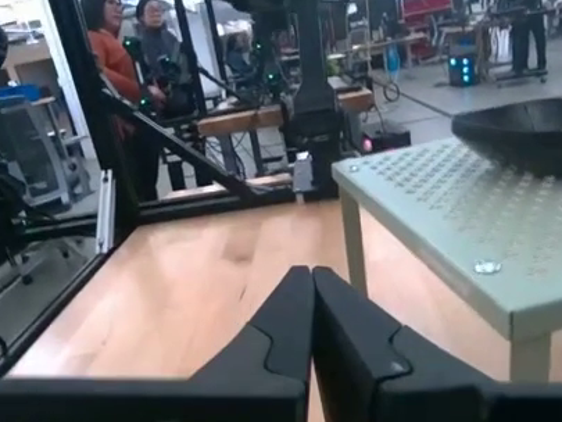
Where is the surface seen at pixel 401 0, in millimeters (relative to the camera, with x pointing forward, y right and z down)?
(3933, 1048, -1828)

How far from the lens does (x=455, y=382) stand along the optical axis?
5.7 cm

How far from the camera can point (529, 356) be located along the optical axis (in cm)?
16.4

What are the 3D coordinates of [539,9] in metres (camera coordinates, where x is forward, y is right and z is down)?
(4.059, 2.310, -1.807)

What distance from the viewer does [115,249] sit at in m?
0.81

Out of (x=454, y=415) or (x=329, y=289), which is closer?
(x=454, y=415)

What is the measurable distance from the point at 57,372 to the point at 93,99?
1.798 ft

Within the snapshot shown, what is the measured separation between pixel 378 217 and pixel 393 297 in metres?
0.21

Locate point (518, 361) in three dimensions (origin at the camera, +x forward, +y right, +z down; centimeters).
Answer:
(16.6, 8.7, 5.5)

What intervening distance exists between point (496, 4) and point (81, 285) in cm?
450.8

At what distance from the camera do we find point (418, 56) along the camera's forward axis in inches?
160.71

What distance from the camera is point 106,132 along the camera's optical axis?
2.851 ft

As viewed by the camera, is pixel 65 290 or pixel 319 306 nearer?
pixel 319 306

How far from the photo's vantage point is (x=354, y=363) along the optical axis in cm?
6.9

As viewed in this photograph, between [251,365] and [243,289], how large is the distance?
514 mm

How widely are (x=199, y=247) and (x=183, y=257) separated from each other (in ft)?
0.11

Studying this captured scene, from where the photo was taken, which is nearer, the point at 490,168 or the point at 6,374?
the point at 490,168

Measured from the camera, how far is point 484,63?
13.541ft

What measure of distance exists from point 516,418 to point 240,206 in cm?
82.2

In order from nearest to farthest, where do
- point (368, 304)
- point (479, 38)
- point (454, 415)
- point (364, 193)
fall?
point (454, 415), point (368, 304), point (364, 193), point (479, 38)

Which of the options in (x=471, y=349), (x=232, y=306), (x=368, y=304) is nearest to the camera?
(x=368, y=304)

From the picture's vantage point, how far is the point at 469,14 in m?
4.03

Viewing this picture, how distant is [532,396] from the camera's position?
3.5cm
